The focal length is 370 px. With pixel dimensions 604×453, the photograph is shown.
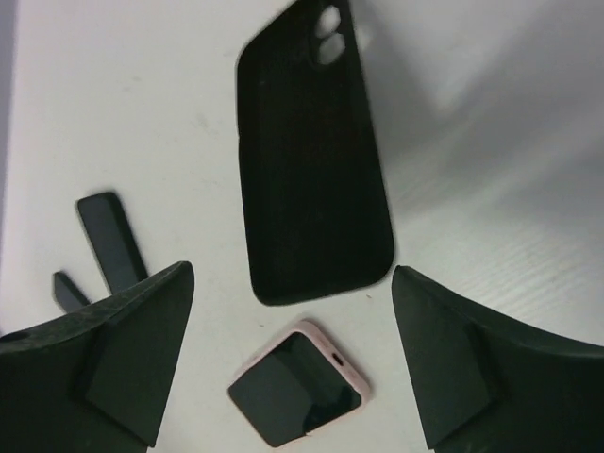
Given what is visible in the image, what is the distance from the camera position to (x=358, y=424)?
0.279 m

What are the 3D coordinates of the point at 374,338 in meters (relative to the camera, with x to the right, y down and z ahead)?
(0.049, 0.074, 0.244)

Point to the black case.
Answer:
(316, 160)

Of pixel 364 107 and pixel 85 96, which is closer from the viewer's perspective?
pixel 364 107

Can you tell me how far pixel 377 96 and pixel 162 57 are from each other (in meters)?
0.167

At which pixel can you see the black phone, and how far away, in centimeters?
[111, 236], 37.7 centimeters

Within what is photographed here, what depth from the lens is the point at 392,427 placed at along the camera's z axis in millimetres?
261

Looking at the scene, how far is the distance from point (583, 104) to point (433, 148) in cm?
6.0

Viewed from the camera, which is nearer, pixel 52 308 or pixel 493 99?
pixel 493 99

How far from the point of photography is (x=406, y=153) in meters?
0.192

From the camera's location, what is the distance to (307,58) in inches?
7.82

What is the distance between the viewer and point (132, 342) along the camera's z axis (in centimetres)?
9.5

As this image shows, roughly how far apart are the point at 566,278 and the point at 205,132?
23.3 cm

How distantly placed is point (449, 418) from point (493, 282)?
0.372ft

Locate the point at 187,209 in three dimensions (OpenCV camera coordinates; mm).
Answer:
(-94, -13, 308)

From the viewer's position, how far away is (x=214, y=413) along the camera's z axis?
40.1 cm

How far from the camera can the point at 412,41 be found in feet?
0.565

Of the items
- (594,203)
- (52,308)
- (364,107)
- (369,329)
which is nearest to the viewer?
(594,203)

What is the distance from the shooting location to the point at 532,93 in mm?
154
